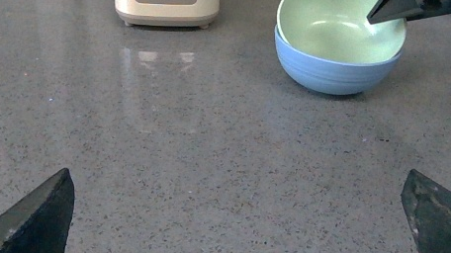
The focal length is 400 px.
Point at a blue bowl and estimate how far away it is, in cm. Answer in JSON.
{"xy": [323, 75], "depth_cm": 39.1}
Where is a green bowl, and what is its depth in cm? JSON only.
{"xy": [323, 10], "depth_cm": 46.7}
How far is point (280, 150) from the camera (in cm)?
35.2
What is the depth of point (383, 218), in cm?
29.0
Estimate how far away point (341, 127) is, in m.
0.384
